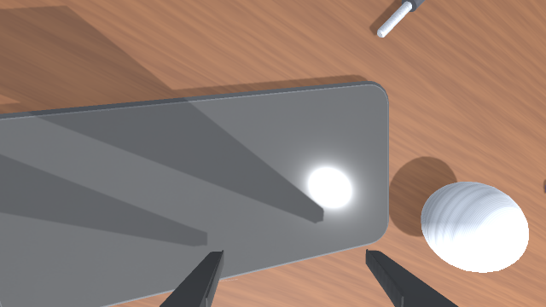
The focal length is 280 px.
**Question:** What distance lies between the phone and the tips of the gripper, in centimetres? Use a full sentence.
**Answer:** The gap between the jaw tips and the phone is about 4.8 centimeters.

**Question:** Do we move right or left to line up with the ball? Use a full sentence.
**Answer:** Relative to my fingers, the ball is on my right.

**Question:** wrist camera vertical offset from the gripper's centerline to the ball
Measure in centimetres. Use a full sentence.
**Answer:** In the end effector frame, the vertical misalignment between the approach axis and the ball is 0.8 centimeters up.

